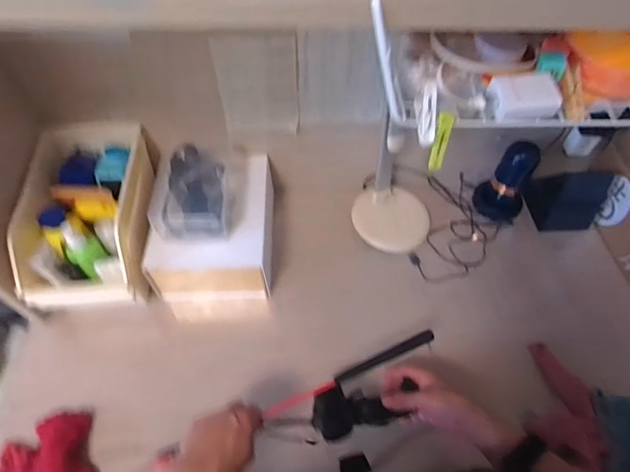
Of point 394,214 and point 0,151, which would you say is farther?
point 394,214

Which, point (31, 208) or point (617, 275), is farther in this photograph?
point (617, 275)

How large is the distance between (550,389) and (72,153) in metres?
0.857

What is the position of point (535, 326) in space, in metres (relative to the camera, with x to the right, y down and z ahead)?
(0.477, 0.195, 0.893)

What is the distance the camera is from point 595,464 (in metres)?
0.543

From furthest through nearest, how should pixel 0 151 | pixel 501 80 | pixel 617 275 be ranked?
pixel 617 275, pixel 0 151, pixel 501 80

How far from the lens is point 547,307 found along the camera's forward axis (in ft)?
2.847

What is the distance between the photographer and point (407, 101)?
401 millimetres

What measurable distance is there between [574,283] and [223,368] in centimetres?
69.7

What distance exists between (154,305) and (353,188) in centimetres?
43.6

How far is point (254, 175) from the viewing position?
74.9 cm

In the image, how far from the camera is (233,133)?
0.731m

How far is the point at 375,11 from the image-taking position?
295 mm

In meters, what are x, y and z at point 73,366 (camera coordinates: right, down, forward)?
(-0.372, 0.201, 0.655)

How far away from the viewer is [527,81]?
375mm

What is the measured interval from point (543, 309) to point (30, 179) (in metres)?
0.972

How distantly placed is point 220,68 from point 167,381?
493mm

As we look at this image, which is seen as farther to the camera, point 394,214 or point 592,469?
point 394,214

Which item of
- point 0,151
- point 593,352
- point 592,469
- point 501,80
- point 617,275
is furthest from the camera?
point 593,352

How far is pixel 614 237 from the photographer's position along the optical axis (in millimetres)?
774

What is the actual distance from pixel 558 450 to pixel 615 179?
0.497 m

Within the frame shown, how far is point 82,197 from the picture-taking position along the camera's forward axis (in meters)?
0.672

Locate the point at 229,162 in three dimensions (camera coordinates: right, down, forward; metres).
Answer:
(-0.150, -0.129, 0.741)
